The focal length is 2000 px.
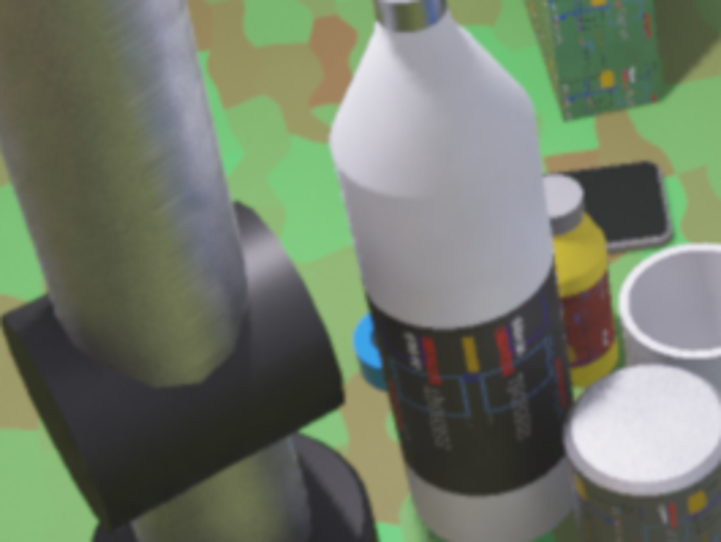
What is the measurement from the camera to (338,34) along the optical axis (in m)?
1.297

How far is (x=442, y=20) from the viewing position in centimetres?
80.1

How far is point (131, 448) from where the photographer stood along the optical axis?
836mm

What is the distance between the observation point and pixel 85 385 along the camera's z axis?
83.0 centimetres

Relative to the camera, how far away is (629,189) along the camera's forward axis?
44.63 inches

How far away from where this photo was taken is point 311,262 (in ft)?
3.760
